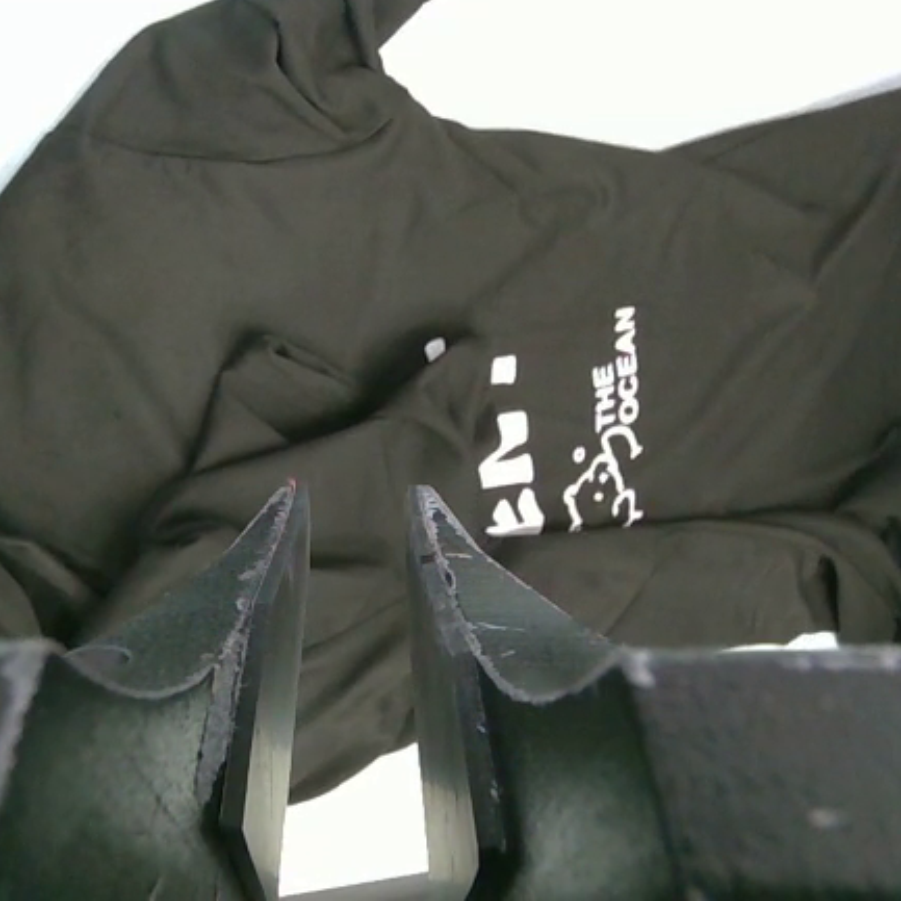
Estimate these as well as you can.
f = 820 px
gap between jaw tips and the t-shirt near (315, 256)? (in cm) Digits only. 19.9
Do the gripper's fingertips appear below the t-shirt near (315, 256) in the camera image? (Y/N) Y
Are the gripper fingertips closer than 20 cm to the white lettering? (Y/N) N
